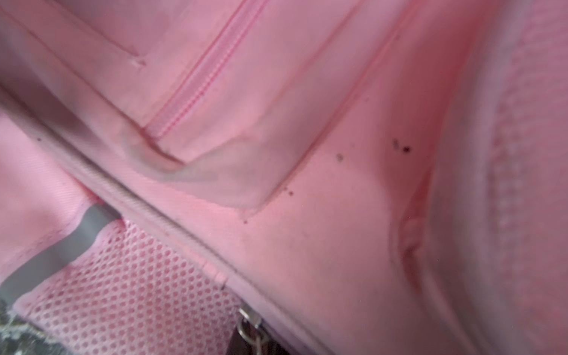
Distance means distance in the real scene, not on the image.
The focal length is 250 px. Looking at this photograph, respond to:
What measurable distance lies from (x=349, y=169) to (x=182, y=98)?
5.1 cm

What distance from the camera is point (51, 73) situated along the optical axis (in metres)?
0.08

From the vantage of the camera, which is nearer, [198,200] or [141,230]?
[198,200]

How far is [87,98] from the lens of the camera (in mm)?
73

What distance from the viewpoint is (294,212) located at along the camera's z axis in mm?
72

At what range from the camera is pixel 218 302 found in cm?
9.5

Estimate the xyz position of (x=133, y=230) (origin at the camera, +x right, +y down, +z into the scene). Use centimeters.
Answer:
(-6.3, 2.1, 9.8)

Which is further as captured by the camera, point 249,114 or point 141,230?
point 141,230

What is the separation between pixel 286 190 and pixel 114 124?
54 mm

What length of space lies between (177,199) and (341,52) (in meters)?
0.06

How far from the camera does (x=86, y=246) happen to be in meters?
0.09

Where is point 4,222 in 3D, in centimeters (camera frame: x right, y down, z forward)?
(-10.8, 1.6, 8.5)

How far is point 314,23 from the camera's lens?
74 millimetres

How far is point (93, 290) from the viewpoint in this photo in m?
0.09

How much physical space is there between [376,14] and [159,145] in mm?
69

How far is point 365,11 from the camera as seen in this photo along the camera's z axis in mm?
74

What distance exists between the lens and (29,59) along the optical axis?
7.8 centimetres

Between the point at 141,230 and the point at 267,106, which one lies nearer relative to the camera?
the point at 267,106

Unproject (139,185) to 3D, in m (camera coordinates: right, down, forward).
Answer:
(-0.045, 0.002, 0.074)

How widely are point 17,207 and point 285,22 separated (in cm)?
11.8
